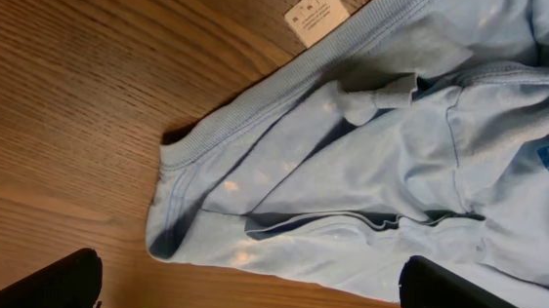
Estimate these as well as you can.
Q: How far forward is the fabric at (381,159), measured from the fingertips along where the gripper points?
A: Approx. 12.1 centimetres
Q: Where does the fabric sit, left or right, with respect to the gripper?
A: Right
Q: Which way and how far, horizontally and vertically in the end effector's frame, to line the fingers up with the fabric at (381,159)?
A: Right: 8.8 centimetres and down: 2.5 centimetres
